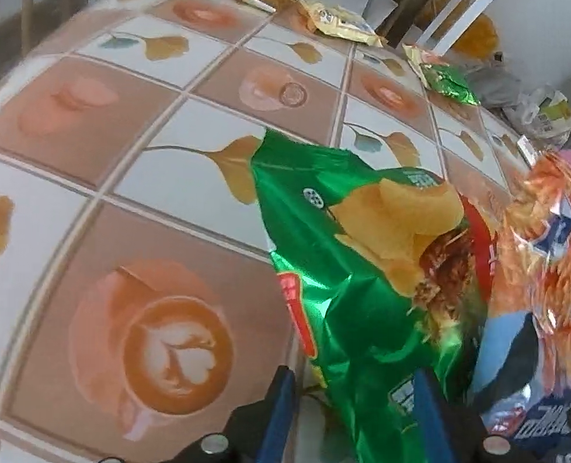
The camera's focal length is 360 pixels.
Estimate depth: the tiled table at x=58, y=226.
Maybe 13.0 cm.
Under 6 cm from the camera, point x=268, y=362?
no
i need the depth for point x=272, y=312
I'd estimate 14.3 cm.
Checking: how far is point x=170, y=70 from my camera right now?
About 22.5 cm from the camera.
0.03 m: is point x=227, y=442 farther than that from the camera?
yes
